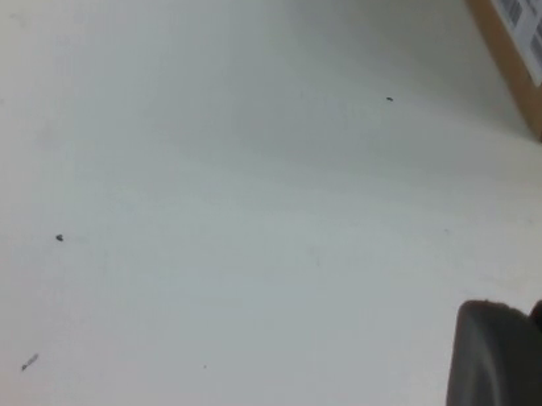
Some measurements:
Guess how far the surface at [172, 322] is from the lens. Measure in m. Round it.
That's 0.25 m.
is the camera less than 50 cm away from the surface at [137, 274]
yes
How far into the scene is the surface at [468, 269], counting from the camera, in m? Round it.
I'd estimate 0.30 m.
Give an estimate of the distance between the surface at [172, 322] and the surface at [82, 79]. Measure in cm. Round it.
I'd say 13 cm.
